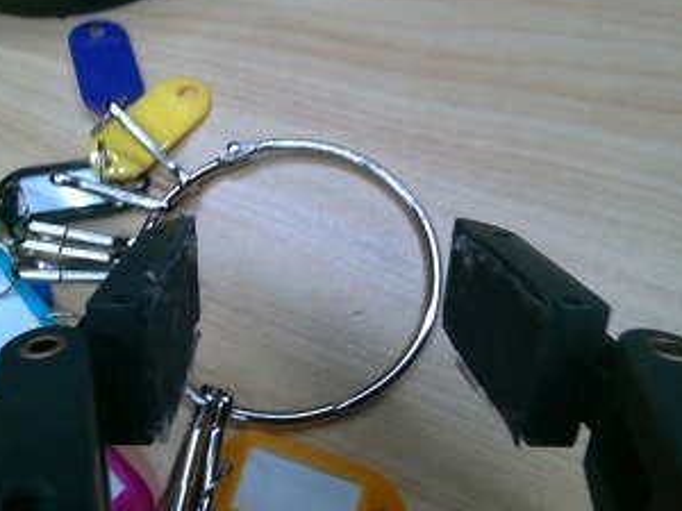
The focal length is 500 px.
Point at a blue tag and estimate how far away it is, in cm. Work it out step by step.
Location: (101, 51)
Opposite edges: (76, 73), (133, 56)
Apparent size = √((133 − 76)² + (73 − 56)²) = 59 px
Actual size ≈ 2.1 cm
Depth = focal length × actual size ÷ apparent size = 500 × 2.1 ÷ 59 = 17.8 cm
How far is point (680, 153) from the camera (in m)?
0.152
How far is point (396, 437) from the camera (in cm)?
12.2
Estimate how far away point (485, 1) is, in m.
0.184
